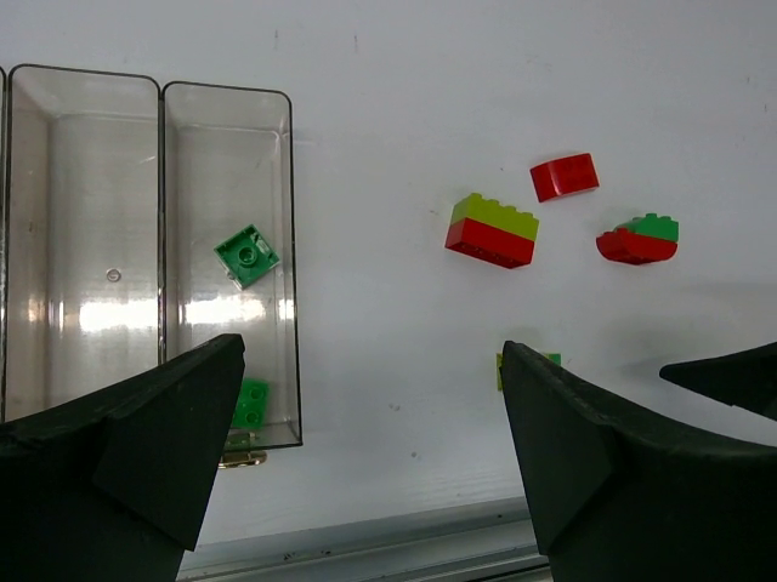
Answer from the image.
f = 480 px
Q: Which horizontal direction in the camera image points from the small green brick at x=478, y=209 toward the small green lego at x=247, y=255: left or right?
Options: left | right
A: left
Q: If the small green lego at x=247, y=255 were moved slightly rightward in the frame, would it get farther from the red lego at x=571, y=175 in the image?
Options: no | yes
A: no
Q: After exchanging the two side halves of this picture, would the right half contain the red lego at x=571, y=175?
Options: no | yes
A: no
